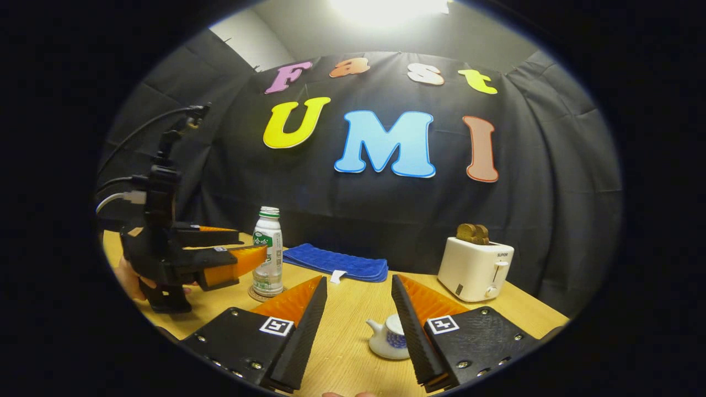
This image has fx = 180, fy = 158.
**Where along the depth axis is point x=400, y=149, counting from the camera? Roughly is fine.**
The depth is 59cm.

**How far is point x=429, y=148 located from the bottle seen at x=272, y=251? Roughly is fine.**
About 60cm apart.

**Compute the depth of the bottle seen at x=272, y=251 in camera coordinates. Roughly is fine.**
Somewhere near 26cm.

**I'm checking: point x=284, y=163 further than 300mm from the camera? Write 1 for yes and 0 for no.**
1

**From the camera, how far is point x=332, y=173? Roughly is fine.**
It's 64cm away.

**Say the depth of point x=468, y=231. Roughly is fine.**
I'd say 39cm.

